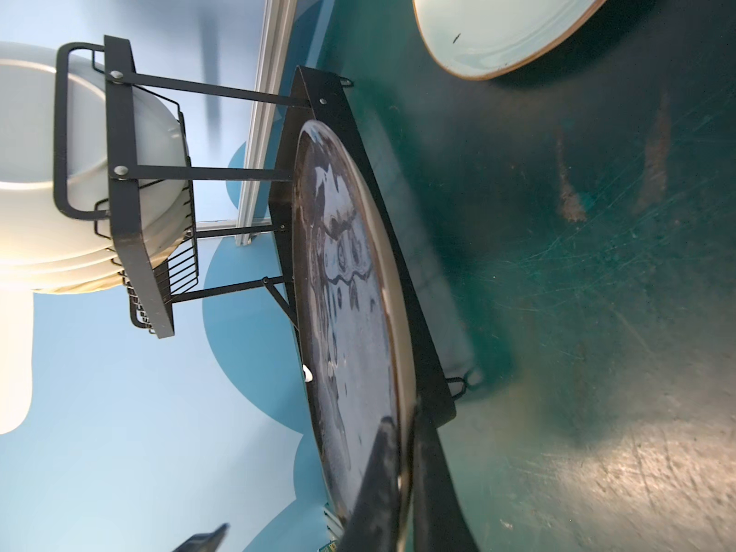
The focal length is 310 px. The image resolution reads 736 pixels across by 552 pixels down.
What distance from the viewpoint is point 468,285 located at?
10.45 inches

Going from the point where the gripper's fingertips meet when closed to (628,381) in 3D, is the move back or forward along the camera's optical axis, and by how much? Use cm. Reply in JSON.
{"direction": "forward", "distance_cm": 7.0}

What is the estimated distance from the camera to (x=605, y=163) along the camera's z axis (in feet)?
0.518

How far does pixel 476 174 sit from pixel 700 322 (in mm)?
158

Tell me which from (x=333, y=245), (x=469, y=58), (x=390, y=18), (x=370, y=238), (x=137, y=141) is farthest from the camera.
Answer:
(x=390, y=18)

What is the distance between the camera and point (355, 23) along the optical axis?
360 millimetres

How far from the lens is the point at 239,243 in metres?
0.913

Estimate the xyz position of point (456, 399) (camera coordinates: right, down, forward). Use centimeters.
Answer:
(8.9, 11.2, 30.5)

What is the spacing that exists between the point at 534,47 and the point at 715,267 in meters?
0.138

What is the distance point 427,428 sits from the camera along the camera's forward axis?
8.5 centimetres

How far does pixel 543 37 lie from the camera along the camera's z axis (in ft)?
0.512

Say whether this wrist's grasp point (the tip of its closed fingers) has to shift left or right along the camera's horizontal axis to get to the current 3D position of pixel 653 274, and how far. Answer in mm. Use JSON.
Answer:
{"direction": "right", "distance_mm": 141}

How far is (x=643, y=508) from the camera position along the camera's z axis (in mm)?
174

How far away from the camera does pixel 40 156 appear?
0.236 metres

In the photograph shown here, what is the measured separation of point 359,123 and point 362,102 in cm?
2.4

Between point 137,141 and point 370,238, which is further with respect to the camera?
point 137,141

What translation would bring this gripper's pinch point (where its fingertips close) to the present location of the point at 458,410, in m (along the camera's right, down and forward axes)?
(0.083, 0.079, 0.209)

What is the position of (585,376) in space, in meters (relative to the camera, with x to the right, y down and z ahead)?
(0.139, 0.059, 0.189)

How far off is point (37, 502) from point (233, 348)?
0.390 metres

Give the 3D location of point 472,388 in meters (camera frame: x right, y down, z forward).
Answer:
(0.097, 0.095, 0.283)

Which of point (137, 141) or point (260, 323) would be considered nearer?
point (137, 141)

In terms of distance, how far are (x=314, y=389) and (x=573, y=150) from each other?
0.222m

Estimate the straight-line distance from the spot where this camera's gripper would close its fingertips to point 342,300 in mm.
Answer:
58

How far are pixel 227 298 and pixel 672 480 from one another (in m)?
0.901

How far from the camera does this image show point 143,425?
746 mm

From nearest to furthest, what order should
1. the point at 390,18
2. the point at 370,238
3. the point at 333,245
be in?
the point at 370,238 < the point at 333,245 < the point at 390,18

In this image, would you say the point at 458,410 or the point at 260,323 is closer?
the point at 458,410
